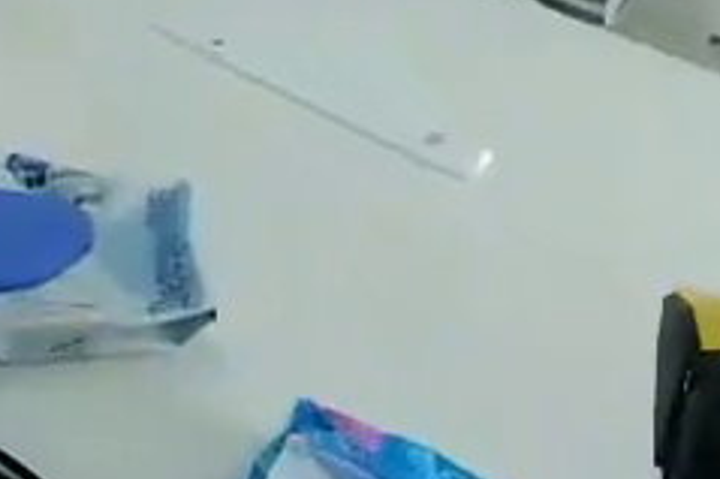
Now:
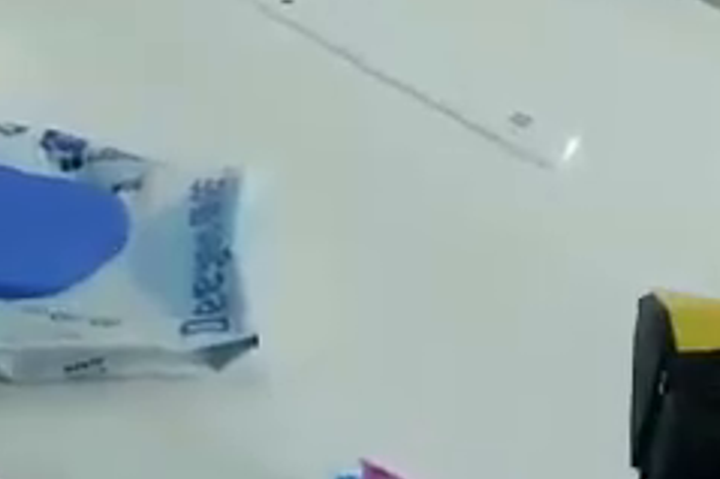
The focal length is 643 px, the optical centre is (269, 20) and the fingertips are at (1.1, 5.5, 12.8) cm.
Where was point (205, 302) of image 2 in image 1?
[167, 286]
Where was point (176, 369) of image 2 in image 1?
[144, 346]
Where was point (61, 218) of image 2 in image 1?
[32, 225]
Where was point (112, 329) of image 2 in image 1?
[89, 311]
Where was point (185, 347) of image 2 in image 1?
[152, 323]
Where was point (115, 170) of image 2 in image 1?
[76, 185]
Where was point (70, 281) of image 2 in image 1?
[47, 276]
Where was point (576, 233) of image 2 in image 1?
[495, 232]
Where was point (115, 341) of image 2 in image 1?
[93, 320]
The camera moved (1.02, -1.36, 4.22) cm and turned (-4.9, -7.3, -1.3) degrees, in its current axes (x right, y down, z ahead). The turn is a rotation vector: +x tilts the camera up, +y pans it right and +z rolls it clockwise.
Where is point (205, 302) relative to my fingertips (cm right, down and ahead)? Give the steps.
Match in image 1: (167, 286)
Lens distortion: large, but it mostly cancels out here
With the camera's turn undone = (167, 286) rotated by (4.9, 7.3, 1.3) degrees = (246, 219)
Parallax in y = 219 - 302 = -83 px
Pixels from centre = 219 - 20 = 199 px
Depth = (focal length * move down - pixels from centre * move ahead) / parallax = (643 * (-1.36) - 199 * 4.22) / (-83) = (-874.48 - 839.78) / (-83) = -1714.26 / (-83) = 20.7 cm
Right of the camera: about -2.2 cm
Down from the camera: about 9.7 cm
Offset = (right, down, depth) - fingertips = (-2.2, 9.7, 20.7) - (1.1, 5.5, 12.8) = (-3.3, 4.2, 7.9) cm
Between the fingers? no
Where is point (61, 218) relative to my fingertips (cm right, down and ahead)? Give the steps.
Match in image 1: (32, 225)
Lens distortion: large, but it mostly cancels out here
With the camera's turn undone = (32, 225) rotated by (4.9, 7.3, 1.3) degrees = (122, 155)
Parallax in y = 155 - 218 = -63 px
Pixels from centre = 155 - 20 = 135 px
Depth = (focal length * move down - pixels from centre * move ahead) / parallax = (643 * (-1.36) - 135 * 4.22) / (-63) = (-874.48 - 569.7) / (-63) = -1444.18 / (-63) = 22.9 cm
Right of the camera: about -8.0 cm
Down from the camera: about 7.6 cm
Offset = (right, down, depth) - fingertips = (-8.0, 7.6, 22.9) - (1.1, 5.5, 12.8) = (-9.1, 2.1, 10.1) cm
Between the fingers? no
